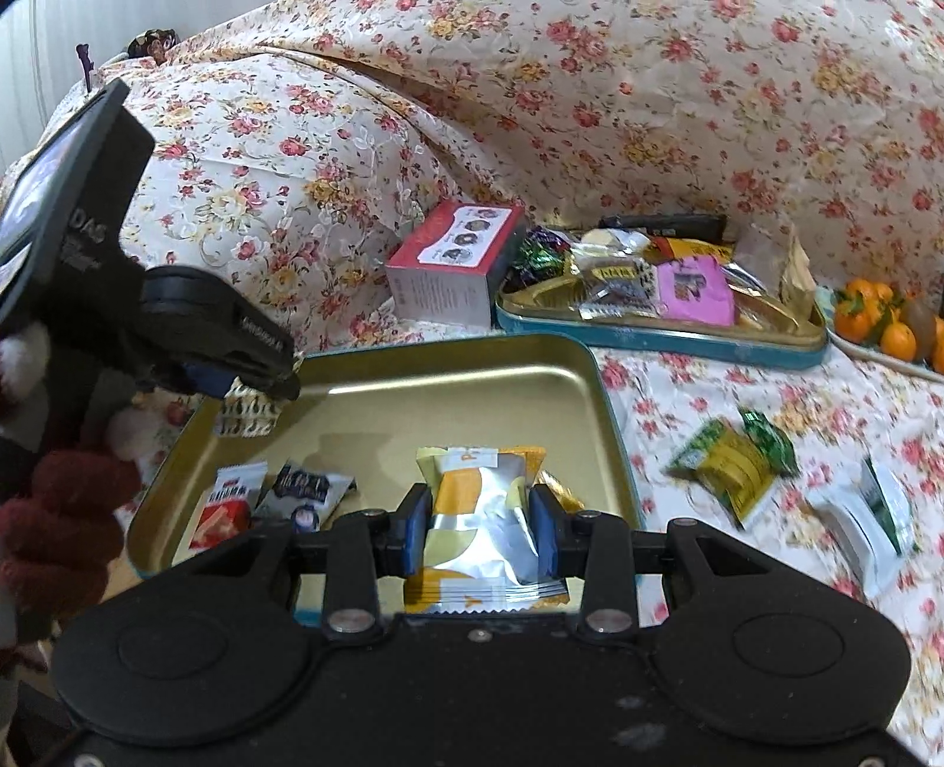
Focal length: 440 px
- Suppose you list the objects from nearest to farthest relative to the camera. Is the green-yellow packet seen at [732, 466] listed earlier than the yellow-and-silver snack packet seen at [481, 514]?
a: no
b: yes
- a
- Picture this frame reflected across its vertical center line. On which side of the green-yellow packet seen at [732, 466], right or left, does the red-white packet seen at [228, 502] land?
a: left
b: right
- b
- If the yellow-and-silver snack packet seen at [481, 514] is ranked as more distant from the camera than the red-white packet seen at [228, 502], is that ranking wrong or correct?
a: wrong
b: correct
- a
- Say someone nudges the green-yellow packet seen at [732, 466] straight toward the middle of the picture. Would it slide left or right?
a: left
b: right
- a
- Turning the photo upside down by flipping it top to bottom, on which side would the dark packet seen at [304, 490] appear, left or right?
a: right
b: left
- b
